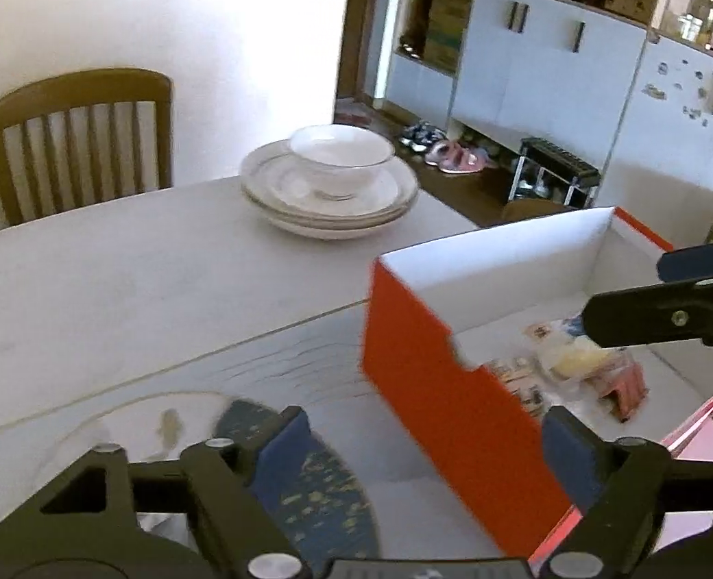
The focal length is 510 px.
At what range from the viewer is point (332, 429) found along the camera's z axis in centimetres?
36.8

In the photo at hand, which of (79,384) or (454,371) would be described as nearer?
(454,371)

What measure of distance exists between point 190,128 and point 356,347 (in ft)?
3.274

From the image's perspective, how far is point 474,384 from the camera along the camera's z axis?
0.288 metres

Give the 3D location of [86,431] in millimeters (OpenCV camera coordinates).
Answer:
(-206, 103, 340)

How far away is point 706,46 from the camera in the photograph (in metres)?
1.524

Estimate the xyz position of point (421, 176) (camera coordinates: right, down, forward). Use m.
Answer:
(0.309, -0.553, 2.474)

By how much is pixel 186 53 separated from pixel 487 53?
173.5 centimetres

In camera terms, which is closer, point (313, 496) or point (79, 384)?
point (313, 496)

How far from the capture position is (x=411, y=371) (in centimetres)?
34.8

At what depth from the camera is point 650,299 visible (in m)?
0.150

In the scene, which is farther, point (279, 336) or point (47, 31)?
point (47, 31)

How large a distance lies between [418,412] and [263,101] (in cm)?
114.4

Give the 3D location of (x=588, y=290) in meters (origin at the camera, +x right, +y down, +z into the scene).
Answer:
(0.252, 0.001, 0.524)

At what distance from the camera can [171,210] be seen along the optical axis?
0.584 m

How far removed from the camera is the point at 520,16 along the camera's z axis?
6.873ft

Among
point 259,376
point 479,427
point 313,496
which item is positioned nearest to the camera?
point 479,427

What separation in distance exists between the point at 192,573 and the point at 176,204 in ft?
1.927

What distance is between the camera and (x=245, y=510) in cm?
7.6

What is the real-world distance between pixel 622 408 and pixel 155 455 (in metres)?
0.367

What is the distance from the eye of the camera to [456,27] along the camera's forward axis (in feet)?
8.057

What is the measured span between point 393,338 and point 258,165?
12.60 inches

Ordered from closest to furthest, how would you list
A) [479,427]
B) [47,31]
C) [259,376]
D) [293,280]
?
[479,427] → [259,376] → [293,280] → [47,31]
